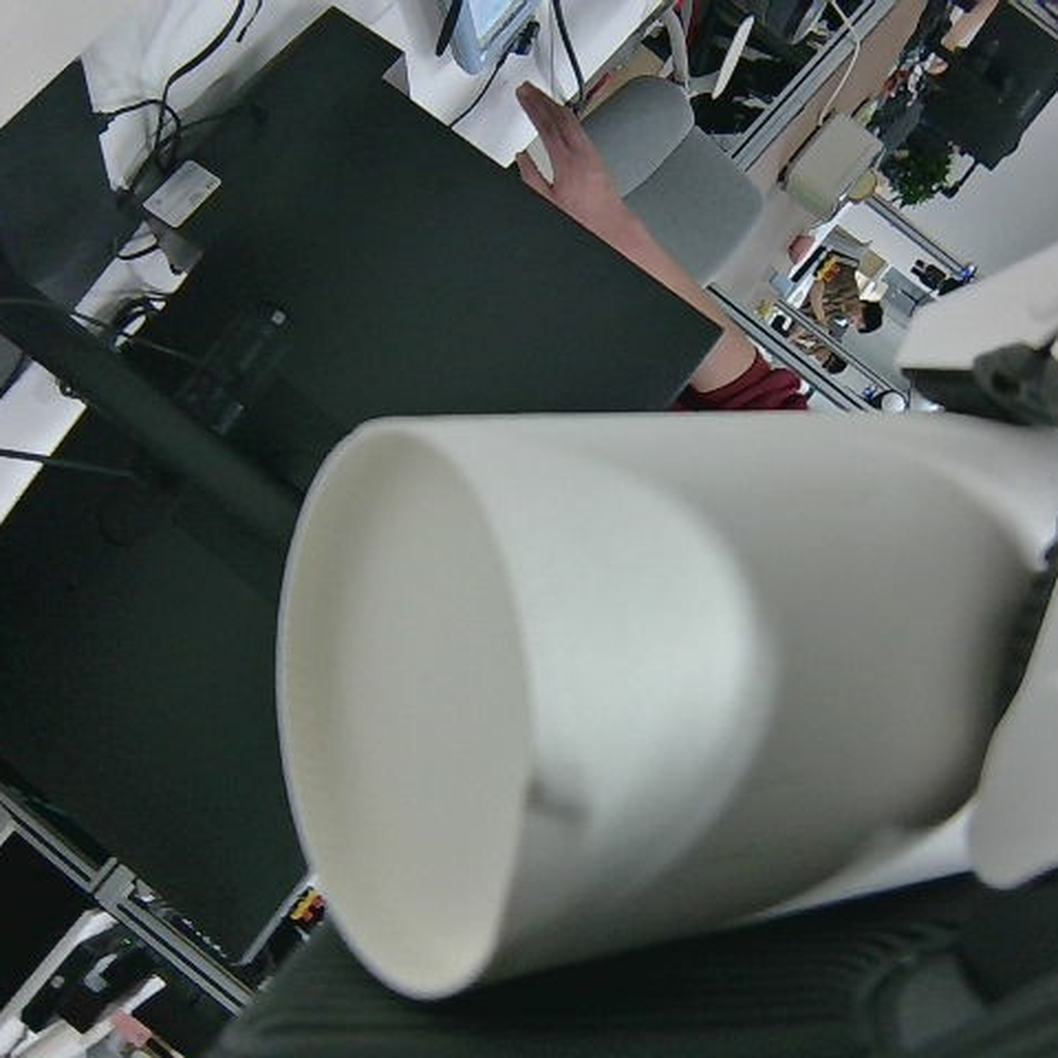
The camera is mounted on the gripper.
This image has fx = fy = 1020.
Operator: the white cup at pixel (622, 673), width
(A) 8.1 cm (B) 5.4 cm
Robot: B
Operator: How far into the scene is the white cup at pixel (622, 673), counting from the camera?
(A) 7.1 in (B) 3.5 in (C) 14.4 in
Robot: B
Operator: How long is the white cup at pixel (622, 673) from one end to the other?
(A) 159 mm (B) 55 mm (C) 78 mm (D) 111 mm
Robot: C
